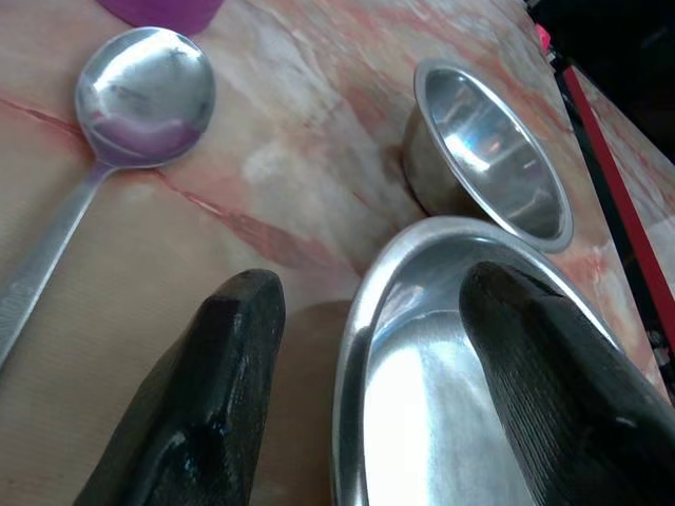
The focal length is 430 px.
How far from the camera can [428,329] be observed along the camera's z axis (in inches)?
6.52

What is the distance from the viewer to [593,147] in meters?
0.618

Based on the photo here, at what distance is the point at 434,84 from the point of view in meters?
0.225

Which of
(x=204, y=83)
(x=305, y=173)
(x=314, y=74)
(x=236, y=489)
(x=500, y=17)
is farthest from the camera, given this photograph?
(x=500, y=17)

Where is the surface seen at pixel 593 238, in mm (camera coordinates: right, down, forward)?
(215, -16, 365)

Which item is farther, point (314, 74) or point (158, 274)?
point (314, 74)

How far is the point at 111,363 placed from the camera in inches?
4.17

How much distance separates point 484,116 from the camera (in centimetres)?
24.9

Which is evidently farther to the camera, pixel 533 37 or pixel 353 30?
pixel 533 37

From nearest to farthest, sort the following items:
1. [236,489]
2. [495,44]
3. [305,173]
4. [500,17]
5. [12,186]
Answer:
1. [236,489]
2. [12,186]
3. [305,173]
4. [495,44]
5. [500,17]

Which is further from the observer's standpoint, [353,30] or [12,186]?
[353,30]

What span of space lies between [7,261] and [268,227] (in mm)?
78

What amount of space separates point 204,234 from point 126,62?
6.0 cm

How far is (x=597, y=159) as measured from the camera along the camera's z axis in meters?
0.599

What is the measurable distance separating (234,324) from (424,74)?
0.605ft

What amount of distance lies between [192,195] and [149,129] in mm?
24

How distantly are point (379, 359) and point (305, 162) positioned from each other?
91 mm

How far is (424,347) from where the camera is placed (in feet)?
0.527

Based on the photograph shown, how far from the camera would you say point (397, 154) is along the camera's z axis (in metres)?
0.233

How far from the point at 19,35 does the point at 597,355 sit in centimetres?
17.8

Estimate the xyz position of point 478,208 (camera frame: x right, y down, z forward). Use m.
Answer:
(0.058, -0.021, 0.181)

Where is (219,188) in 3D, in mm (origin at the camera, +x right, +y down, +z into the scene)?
(-44, -25, 153)

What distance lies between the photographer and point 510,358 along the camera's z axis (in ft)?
0.261
